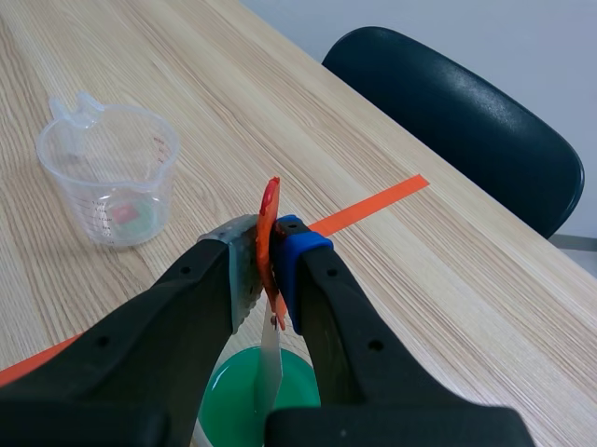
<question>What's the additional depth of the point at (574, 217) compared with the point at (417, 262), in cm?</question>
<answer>Around 102.7 cm</answer>
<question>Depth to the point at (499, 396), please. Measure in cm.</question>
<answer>Around 29.1 cm</answer>
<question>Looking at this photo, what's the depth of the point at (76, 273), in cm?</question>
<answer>Around 28.1 cm</answer>
